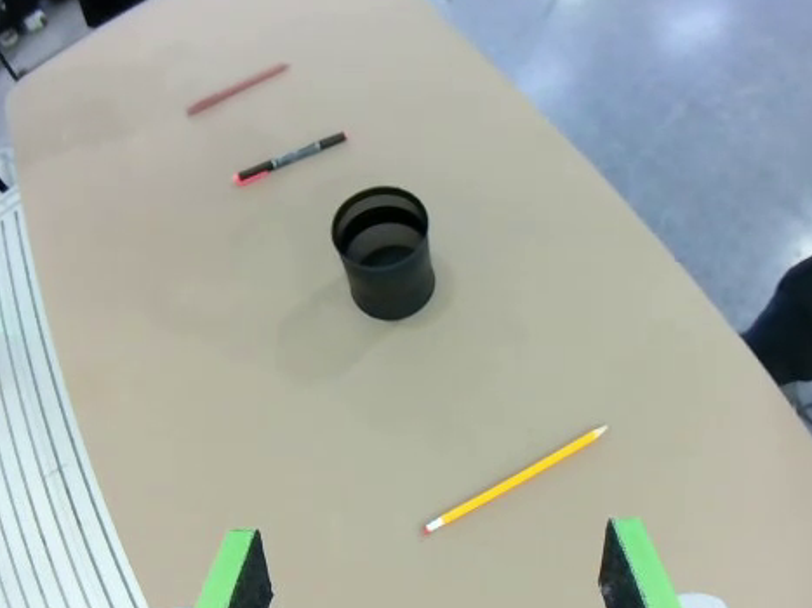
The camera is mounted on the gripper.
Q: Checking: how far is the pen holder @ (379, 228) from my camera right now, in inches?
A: 22.2 inches.
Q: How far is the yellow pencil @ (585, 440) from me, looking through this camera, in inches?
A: 20.9 inches.
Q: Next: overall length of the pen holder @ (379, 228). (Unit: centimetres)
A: 12.3 centimetres.
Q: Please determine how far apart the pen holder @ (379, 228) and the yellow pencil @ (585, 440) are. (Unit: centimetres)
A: 26.2 centimetres.
